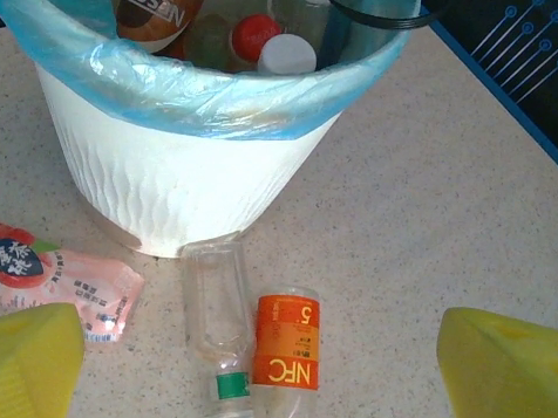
Suppose the image were accidentally flipped left-to-right. On which side of centre would the blue bag located at 170,76 then be, left or right? right
If the pink bottle located at 18,269 is handed over to where the brown-labelled bottle located at 156,0 sits, which way does it travel in the image, right or left? right
In 'from the camera, the brown-labelled bottle located at 156,0 is on the ___ of the pink bottle located at 18,269', which option is correct, left or right? right
Starting a slow downward pan at the top of the picture, which would a viewer see before the other: the brown-labelled bottle located at 156,0 or the pink bottle located at 18,269? the brown-labelled bottle
If the image is split into two equal columns numbered 0 and 1 from the right, which holds the bin located at 182,176, column 1 or column 0? column 1
